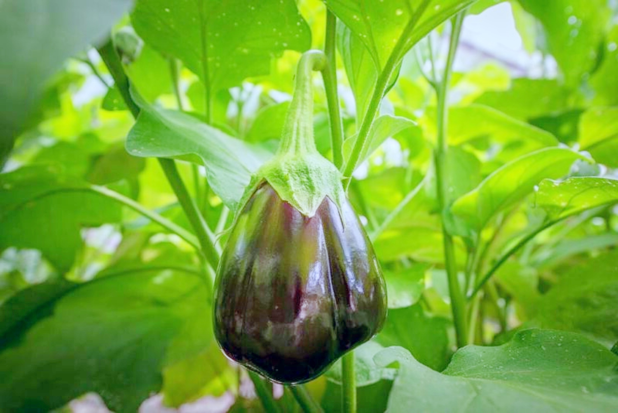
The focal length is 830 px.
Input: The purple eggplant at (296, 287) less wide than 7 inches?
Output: Yep
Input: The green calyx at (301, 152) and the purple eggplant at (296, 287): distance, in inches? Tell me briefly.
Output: Around 3.7 inches, point to point.
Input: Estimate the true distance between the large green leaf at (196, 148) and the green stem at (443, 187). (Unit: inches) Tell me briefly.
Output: Looks like 10.1 inches.
